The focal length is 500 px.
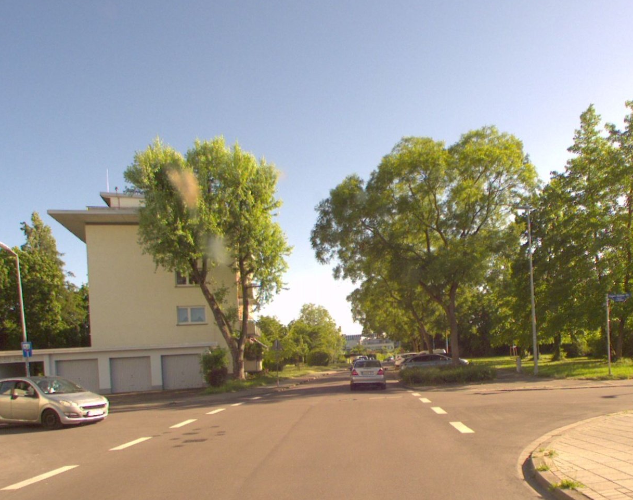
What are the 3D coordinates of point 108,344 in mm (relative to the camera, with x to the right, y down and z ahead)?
(-14596, 6699, 36368)

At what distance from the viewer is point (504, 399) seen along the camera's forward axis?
14.2 m

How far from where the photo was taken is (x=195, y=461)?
25.3 feet

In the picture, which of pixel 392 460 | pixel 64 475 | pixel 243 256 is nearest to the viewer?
pixel 392 460

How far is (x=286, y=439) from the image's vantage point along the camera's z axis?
9247mm

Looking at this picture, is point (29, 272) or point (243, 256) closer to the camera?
point (243, 256)

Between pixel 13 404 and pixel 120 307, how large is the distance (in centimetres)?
2361

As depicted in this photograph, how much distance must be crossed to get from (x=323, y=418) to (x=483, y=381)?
13589 mm

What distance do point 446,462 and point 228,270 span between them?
1310 inches

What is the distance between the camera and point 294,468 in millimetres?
6661

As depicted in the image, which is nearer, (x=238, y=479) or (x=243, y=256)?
(x=238, y=479)

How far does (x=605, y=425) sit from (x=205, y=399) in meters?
18.7

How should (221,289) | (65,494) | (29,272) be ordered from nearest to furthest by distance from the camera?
(65,494) < (221,289) < (29,272)

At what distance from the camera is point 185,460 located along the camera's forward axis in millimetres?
7828

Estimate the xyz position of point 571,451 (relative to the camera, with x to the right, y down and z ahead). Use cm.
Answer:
(369, 282, 661)

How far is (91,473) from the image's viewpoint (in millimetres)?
7391

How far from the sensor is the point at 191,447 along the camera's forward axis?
919 centimetres

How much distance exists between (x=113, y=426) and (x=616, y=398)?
1392 centimetres

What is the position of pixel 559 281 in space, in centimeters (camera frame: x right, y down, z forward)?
(1664, 209, 3347)

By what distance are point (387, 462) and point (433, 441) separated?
1770mm

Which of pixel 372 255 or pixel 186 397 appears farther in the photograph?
pixel 372 255

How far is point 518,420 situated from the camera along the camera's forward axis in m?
10.3

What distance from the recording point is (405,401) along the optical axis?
15599mm
